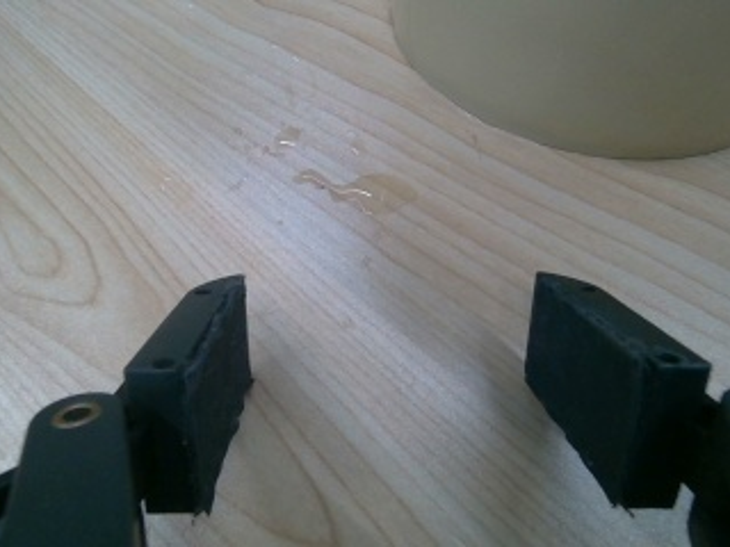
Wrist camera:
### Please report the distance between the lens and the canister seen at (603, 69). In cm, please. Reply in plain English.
The z-distance from the camera to the canister seen at (603, 69) is 12.2 cm.

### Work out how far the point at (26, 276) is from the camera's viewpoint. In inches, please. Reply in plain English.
From the viewpoint of this photo, the point at (26, 276) is 4.6 in away.

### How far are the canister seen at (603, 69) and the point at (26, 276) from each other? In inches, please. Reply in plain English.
The canister seen at (603, 69) and the point at (26, 276) sit about 5.9 in from each other.

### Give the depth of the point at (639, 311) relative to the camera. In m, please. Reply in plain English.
From where the picture was taken, the point at (639, 311) is about 0.117 m away.

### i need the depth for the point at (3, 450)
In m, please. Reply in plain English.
The distance between the lens and the point at (3, 450) is 0.096 m.

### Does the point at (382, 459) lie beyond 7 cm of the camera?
yes

